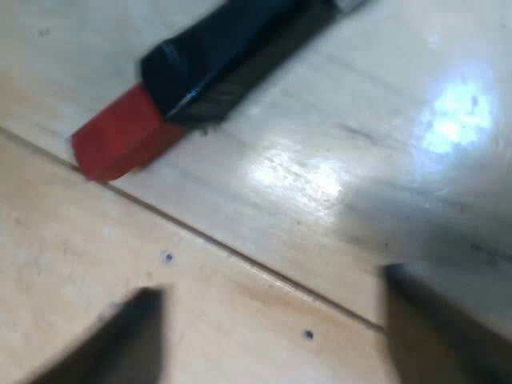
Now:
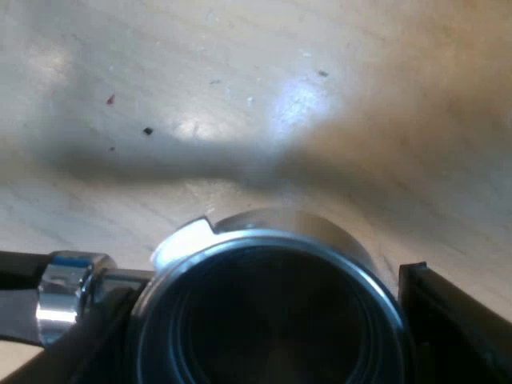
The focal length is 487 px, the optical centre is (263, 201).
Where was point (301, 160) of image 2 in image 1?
out of view
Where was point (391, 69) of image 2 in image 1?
out of view
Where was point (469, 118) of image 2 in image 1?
out of view
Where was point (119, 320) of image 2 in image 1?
on the gripper
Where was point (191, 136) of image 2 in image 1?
out of view
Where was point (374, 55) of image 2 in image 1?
out of view
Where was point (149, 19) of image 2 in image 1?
out of view
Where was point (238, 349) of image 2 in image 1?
out of view
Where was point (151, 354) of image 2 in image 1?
on the gripper
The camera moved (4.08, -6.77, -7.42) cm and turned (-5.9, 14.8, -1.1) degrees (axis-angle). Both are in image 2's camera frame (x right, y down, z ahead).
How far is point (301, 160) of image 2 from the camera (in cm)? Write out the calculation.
Match in image 1: out of view, so can't triangulate
Depth by eye ≈ 21.4 cm
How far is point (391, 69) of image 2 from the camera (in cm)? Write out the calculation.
Match in image 1: out of view, so can't triangulate
Depth by eye ≈ 19.7 cm
